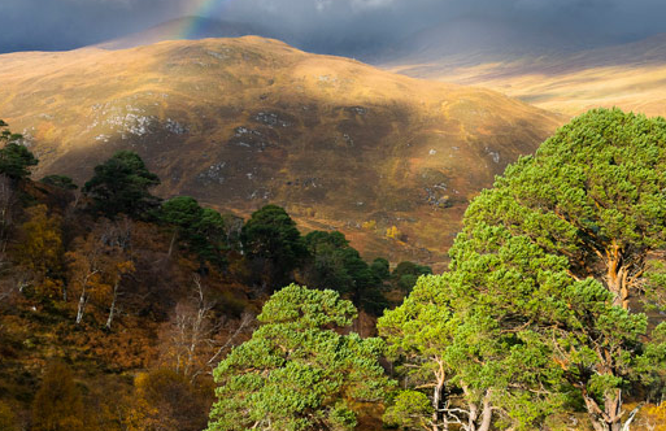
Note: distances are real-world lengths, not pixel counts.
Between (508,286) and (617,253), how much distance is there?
4.66m

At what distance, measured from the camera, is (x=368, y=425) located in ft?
160

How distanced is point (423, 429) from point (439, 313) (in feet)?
17.5

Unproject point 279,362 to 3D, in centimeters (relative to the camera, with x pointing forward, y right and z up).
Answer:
(2335, -211, -639)

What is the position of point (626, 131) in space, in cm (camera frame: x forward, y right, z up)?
(1733, 996, 278)

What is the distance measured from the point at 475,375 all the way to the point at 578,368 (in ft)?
10.4

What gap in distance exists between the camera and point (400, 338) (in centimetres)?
2087

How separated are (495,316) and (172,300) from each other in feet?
167

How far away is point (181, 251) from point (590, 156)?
224ft

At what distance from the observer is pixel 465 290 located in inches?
675

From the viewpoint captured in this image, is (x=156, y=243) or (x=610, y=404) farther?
(x=156, y=243)

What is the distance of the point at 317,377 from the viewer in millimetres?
22231

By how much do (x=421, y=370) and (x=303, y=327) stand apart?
5654mm

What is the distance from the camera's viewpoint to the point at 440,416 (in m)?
20.3

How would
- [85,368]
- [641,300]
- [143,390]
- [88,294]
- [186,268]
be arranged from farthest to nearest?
[186,268] → [88,294] → [85,368] → [143,390] → [641,300]

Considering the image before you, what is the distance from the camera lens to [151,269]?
211 feet

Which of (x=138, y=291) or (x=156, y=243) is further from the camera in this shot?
(x=156, y=243)

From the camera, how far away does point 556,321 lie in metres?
15.8

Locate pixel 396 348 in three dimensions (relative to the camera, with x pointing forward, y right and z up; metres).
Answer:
(20.70, 2.60, -5.24)

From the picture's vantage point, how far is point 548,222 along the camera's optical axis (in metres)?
17.6

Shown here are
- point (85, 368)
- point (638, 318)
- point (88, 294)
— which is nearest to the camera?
point (638, 318)

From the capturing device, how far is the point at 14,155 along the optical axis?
71.7 m

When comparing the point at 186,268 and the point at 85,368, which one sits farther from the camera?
the point at 186,268
